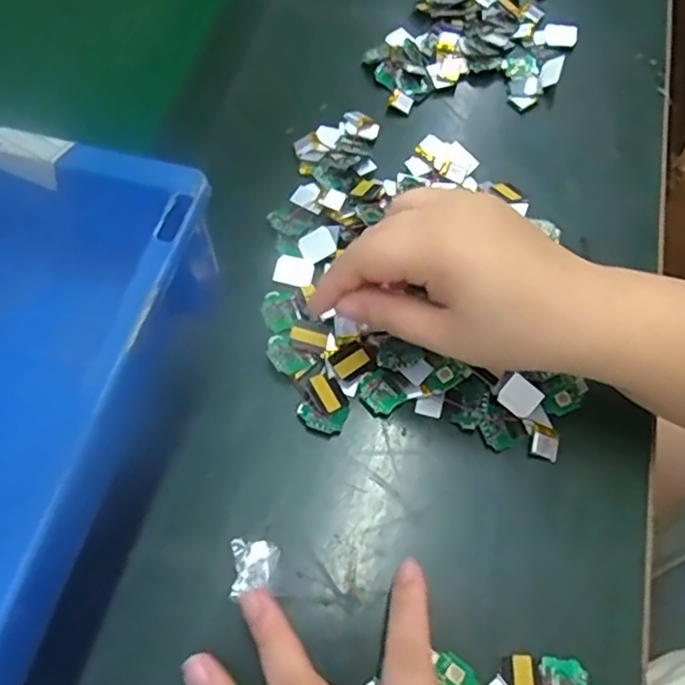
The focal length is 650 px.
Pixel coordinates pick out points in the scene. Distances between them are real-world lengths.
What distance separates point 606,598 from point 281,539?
160 millimetres

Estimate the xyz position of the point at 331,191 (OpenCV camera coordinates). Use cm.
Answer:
(-0.7, -9.4, 40.4)

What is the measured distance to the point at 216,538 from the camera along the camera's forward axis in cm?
31.9

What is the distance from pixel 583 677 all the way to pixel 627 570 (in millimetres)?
56

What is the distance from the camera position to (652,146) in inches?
17.70

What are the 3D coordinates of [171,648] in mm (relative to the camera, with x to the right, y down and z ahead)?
(-79, 142, 302)

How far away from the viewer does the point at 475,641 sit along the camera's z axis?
309mm

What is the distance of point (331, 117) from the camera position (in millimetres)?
439

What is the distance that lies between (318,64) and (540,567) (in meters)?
0.373

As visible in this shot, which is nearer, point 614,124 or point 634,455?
point 634,455

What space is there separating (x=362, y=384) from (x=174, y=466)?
4.19 inches

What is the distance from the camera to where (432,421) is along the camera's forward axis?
0.347 meters

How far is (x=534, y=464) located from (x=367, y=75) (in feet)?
0.974

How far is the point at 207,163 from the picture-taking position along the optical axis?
0.413m

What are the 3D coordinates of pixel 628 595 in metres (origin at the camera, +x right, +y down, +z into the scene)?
(0.138, 0.122, 0.314)

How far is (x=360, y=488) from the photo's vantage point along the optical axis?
337 millimetres

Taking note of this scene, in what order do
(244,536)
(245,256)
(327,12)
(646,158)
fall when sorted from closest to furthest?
(244,536) → (245,256) → (646,158) → (327,12)

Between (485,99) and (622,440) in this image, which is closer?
(622,440)

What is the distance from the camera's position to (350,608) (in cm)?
31.1

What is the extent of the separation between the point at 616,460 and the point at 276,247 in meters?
0.224

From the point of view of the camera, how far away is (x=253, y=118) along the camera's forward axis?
443 mm

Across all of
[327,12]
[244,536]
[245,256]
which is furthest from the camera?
[327,12]

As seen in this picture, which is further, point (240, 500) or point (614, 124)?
point (614, 124)
